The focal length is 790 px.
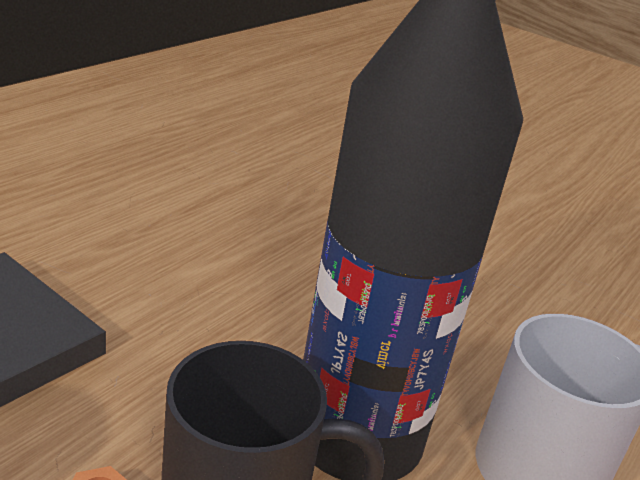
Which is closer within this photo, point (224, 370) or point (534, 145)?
point (224, 370)

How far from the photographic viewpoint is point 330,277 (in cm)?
42.8

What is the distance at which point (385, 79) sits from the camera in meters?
0.370

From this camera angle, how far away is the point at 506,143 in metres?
0.375

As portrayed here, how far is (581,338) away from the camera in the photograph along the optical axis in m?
0.504

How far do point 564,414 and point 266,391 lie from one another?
166 millimetres

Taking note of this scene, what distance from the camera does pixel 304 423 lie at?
420 mm

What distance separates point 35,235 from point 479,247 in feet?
1.324

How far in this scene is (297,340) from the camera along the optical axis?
0.588 m

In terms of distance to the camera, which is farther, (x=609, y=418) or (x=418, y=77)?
(x=609, y=418)

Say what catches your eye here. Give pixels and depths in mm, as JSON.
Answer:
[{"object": "mug", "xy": [556, 419], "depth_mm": 442}]

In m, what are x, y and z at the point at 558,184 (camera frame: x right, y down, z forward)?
(0.271, -0.063, 0.894)

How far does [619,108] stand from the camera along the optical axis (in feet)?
3.778

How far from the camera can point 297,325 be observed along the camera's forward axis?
60.3 centimetres

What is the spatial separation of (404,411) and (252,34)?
0.864m

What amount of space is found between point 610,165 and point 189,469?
75.2 centimetres

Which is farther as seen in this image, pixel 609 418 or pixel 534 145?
pixel 534 145

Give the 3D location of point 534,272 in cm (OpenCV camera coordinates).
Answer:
(19.7, 3.0, 72.1)
